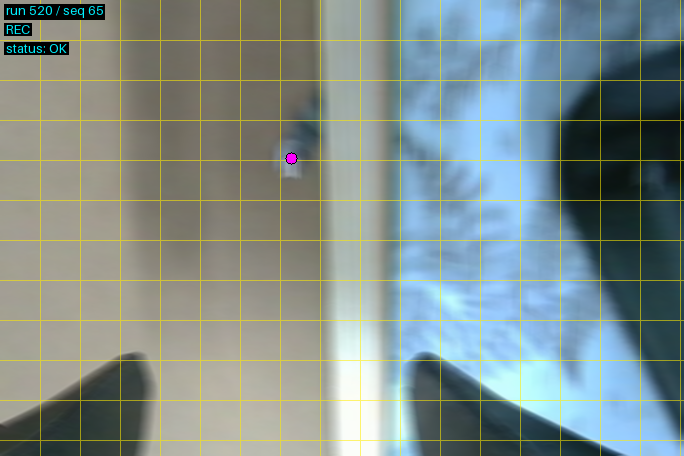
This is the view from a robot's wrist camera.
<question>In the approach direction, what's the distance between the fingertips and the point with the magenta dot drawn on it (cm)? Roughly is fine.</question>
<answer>5 centimetres</answer>
